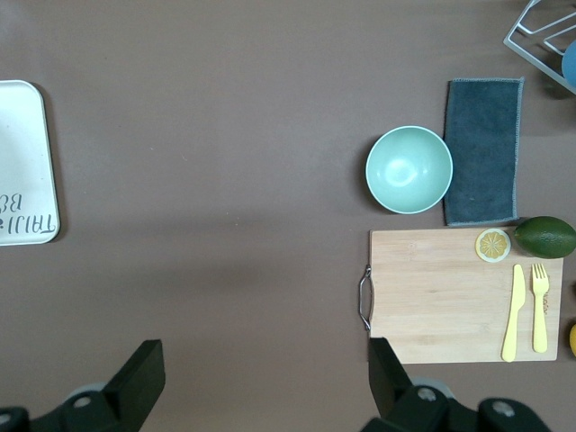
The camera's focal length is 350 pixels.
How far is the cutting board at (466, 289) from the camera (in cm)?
62.0
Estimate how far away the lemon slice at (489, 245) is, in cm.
60.0
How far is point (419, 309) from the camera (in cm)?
59.5
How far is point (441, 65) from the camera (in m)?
0.563
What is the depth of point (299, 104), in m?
0.568
